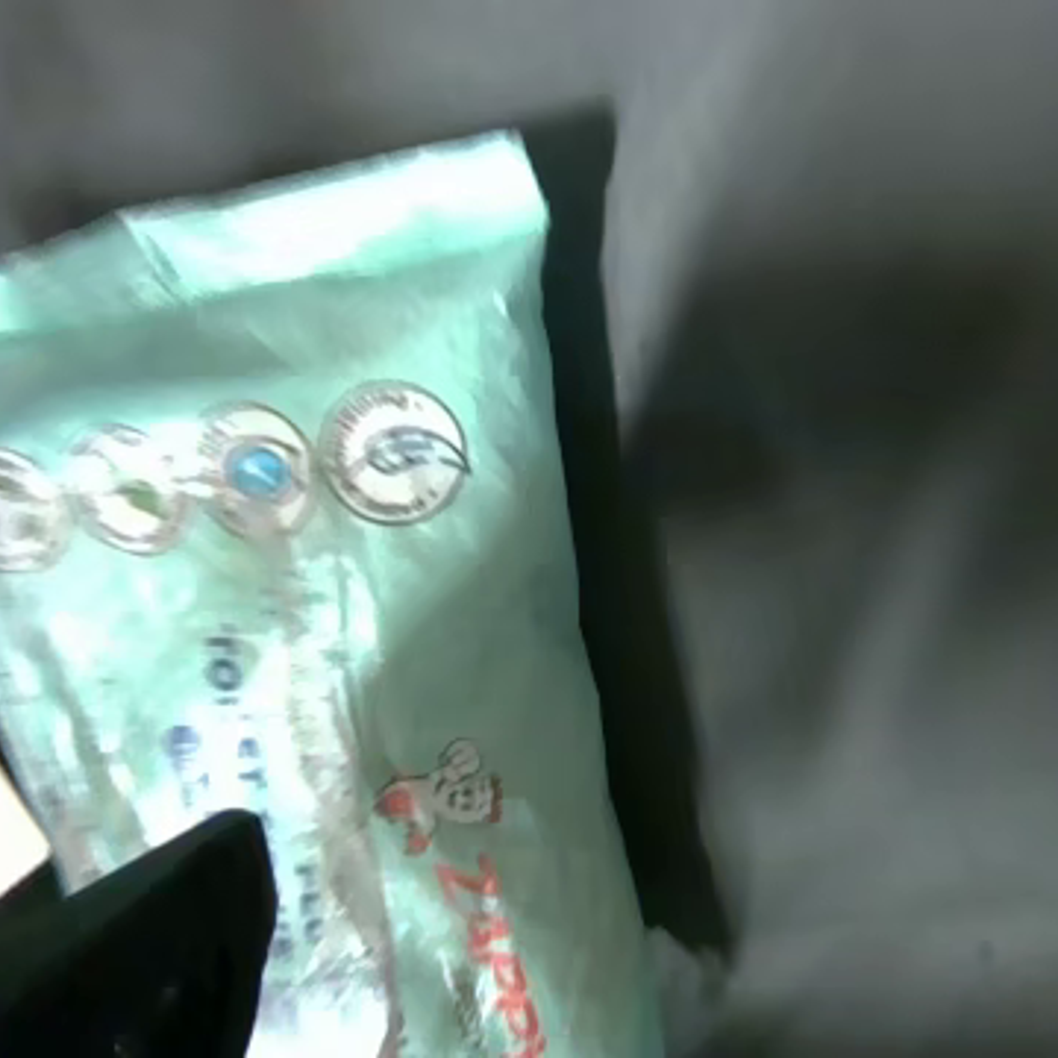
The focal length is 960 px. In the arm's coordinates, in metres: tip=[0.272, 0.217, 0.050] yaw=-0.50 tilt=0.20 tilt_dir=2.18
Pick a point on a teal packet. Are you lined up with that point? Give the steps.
Teal packet: pixel (207, 415)
Spot straight below the gripper: (711, 700)
Error right in the picture: about -0.052 m
Error up in the picture: about 0.040 m
Picture right, in the arm's axes = (cos(yaw), sin(yaw)) = (cos(-0.50), sin(-0.50)) = (0.878, -0.479)
Picture up, in the arm's axes = (-sin(yaw), cos(yaw)) = (0.479, 0.878)
Move = error right * picture right + error up * picture up = -0.052 * (0.878, -0.479) + 0.040 * (0.479, 0.878) = (-0.026, 0.060) m
Target = tip + move = (0.272, 0.217) + (-0.026, 0.060) = (0.246, 0.277) m
Length of the move = sqrt((-0.026)^2 + 0.060^2) = 0.065 m
Lined up (within 0.02 m)? 0.065 >= 0.02, so no
